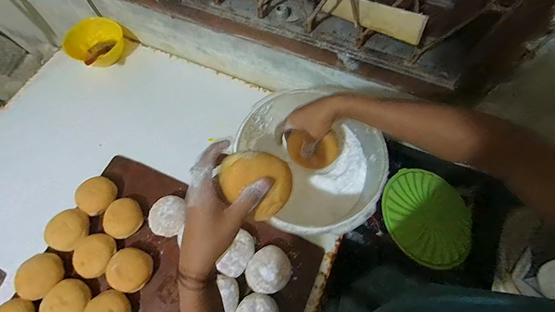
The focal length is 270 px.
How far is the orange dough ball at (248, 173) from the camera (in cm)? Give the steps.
Edge pixels: (219, 184), (292, 184)
Real size ≈ 8.7 cm
Size in pixels = 292 - 219 = 73 px
Distance = focal length * real size / size in pixels = 270 * 8.7 / 73 = 32.2 cm
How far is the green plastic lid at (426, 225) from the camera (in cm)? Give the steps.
Edge pixels: (426, 170), (426, 267)
Real size ≈ 24.7 cm
Size in pixels = 267 - 170 = 97 px
Distance = focal length * real size / size in pixels = 270 * 24.7 / 97 = 68.8 cm
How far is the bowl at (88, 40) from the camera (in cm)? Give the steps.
Edge pixels: (61, 42), (124, 42)
Real size ≈ 18.8 cm
Size in pixels = 124 - 61 = 63 px
Distance = focal length * real size / size in pixels = 270 * 18.8 / 63 = 80.6 cm
